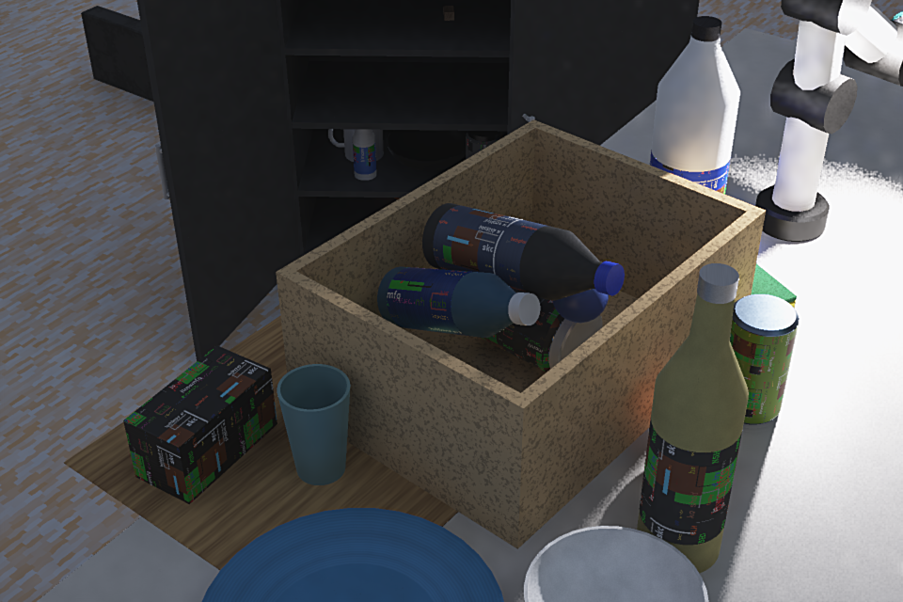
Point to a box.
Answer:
(201,423)

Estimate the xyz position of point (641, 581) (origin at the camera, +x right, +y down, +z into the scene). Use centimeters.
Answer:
(16.7, 24.5, 106.9)

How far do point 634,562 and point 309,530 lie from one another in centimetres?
29.2

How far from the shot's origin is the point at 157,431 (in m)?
1.127

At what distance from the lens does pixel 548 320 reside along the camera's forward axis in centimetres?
125.2

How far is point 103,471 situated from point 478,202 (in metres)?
0.491

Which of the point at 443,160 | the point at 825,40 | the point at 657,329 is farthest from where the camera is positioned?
the point at 443,160

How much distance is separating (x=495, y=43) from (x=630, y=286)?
4.109ft

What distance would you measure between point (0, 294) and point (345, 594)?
75.92 inches

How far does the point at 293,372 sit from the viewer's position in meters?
1.151

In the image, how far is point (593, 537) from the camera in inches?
42.51

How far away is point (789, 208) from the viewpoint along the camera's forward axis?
1.502 metres

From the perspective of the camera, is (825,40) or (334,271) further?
(825,40)

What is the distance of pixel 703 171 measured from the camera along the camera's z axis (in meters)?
1.343

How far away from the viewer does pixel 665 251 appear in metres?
1.349

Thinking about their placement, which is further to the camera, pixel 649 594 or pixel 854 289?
pixel 854 289

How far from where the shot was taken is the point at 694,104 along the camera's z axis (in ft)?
4.255

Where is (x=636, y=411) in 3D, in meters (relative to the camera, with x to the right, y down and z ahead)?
(0.181, 0.108, 1.197)
